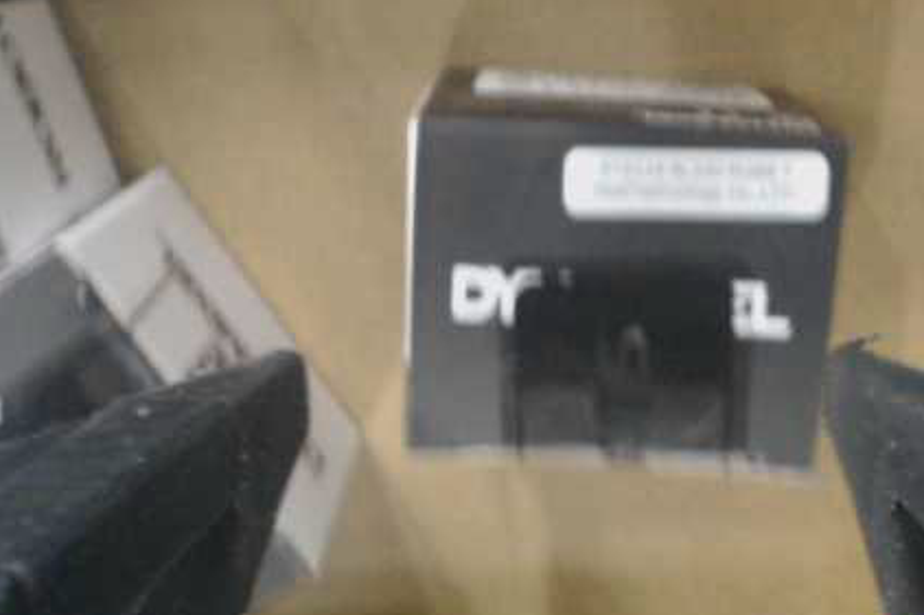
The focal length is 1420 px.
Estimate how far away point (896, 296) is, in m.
0.25
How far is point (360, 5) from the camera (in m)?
0.23
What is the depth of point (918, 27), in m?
0.23
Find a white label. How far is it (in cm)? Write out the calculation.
Position in the image: (697, 184)
Opposite edges: (563, 182), (828, 186)
Span in the image = √((828 - 563)² + (186 - 182)²) = 265 px
Real span ≈ 3.5 cm
Depth = focal length × real span / span in the image = 1420 × 3.5 / 265 = 18.8 cm
